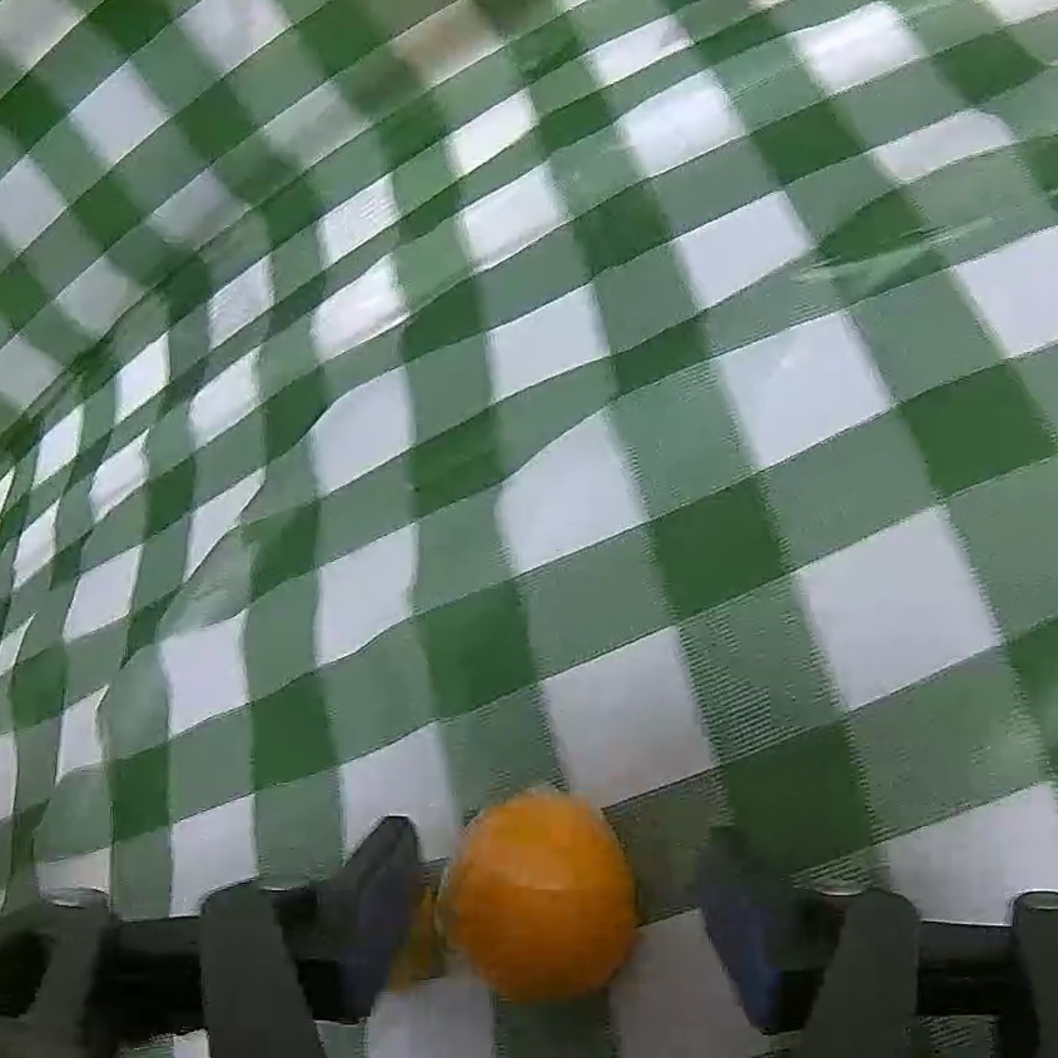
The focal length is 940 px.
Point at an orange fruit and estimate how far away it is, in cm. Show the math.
Location: (540, 912)
Edge pixels: (441, 913), (634, 881)
Span in the image = √((634 - 441)² + (913 - 881)²) = 196 px
Actual span ≈ 3.6 cm
Distance = focal length × actual span / span in the image = 940 × 3.6 / 196 = 17.3 cm
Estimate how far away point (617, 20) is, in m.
0.30
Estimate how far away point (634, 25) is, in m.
0.29
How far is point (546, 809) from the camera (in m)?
0.17
